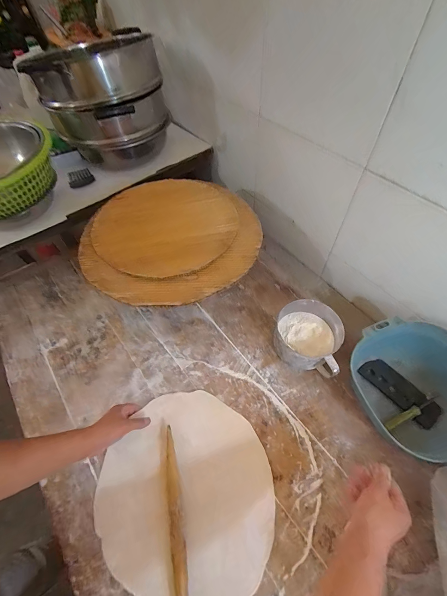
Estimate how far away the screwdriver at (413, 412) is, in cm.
56.1
